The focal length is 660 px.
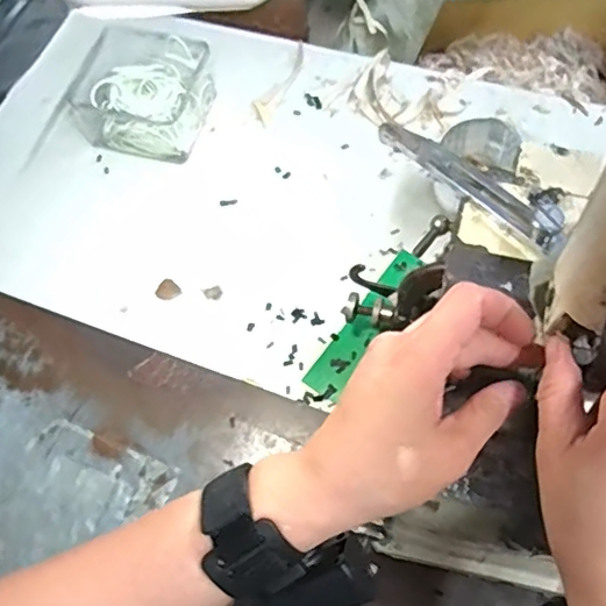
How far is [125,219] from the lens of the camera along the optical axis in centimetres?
60.2

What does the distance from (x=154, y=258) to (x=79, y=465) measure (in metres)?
0.186

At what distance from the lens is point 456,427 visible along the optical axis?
283 mm

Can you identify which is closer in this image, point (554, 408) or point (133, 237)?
point (554, 408)

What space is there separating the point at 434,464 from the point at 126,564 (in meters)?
0.137

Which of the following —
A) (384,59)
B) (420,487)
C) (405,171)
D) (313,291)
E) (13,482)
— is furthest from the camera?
(384,59)

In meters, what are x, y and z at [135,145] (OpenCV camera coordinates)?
(-0.148, -0.137, 0.628)

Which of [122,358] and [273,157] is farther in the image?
[273,157]

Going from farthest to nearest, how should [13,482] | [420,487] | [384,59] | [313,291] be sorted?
[384,59]
[313,291]
[13,482]
[420,487]

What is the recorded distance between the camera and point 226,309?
0.549m

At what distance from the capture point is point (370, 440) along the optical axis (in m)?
0.268

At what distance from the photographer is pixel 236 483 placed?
0.919 feet

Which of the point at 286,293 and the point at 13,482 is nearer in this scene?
the point at 13,482

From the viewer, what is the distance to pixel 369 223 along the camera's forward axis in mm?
585

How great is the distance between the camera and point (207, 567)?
0.268 metres

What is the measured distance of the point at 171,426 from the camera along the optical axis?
49.7 cm

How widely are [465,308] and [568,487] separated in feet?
0.290

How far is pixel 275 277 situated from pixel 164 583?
32.9cm

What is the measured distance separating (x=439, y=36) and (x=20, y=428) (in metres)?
1.068

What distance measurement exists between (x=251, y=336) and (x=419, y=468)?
28.4 cm

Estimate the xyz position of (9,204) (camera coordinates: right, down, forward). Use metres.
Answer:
(-0.258, -0.084, 0.622)

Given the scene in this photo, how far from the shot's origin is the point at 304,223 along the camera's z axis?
1.935 ft

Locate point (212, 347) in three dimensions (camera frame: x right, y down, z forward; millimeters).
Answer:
(-72, 37, 530)
